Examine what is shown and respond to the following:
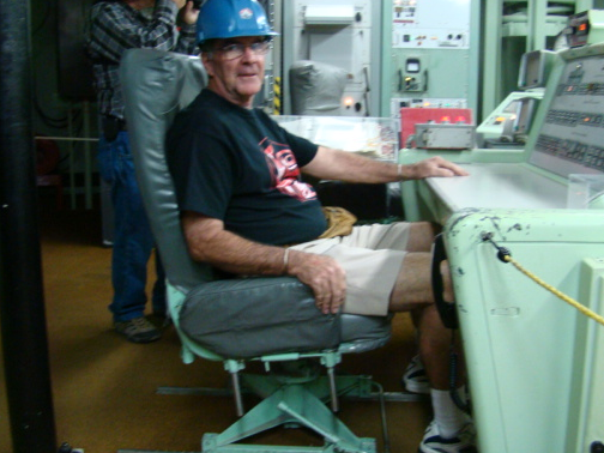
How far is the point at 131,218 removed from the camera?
2560 millimetres

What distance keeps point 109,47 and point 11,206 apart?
119cm

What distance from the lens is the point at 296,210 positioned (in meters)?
1.72

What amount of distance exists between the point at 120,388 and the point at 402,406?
0.95 meters

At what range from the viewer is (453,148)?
2.20m

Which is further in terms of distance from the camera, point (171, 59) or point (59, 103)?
point (59, 103)

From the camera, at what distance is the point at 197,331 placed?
146 centimetres

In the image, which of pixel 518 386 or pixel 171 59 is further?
pixel 171 59

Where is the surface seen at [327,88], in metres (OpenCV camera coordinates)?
(0.16, -0.84, 3.94)

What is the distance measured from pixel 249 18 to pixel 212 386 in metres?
1.24

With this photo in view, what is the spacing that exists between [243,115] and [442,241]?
727mm

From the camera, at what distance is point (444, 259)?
126cm

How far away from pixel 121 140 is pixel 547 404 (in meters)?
1.96

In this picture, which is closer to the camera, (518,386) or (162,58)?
(518,386)

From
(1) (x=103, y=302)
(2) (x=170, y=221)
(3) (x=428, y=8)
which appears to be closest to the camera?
(2) (x=170, y=221)

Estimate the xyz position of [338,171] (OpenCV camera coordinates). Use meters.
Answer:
(0.12, -0.17, 2.08)

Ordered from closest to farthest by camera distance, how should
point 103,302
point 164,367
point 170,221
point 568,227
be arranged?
point 568,227, point 170,221, point 164,367, point 103,302

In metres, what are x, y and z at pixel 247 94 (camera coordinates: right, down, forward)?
(-0.14, -0.34, 1.69)

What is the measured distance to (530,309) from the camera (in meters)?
1.04

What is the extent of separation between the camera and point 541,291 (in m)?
1.03

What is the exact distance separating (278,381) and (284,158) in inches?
24.2

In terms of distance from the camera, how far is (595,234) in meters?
1.02

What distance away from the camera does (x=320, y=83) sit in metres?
3.89
